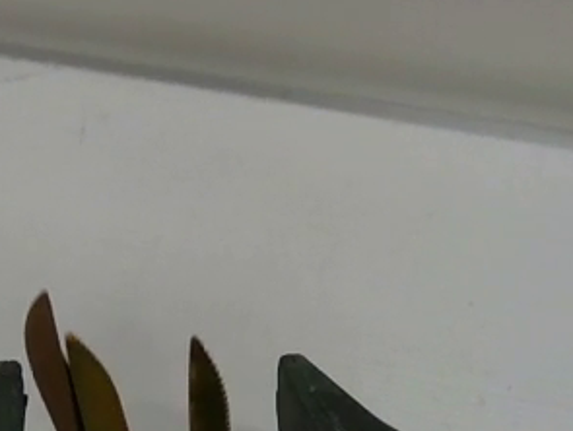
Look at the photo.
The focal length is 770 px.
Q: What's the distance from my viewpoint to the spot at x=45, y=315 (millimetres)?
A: about 248 mm
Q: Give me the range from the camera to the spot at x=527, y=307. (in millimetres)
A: about 490 mm
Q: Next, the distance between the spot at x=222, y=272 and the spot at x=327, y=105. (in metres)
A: about 0.173 m
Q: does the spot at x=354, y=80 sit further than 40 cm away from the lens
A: yes
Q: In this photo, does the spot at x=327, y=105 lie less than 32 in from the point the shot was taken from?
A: yes
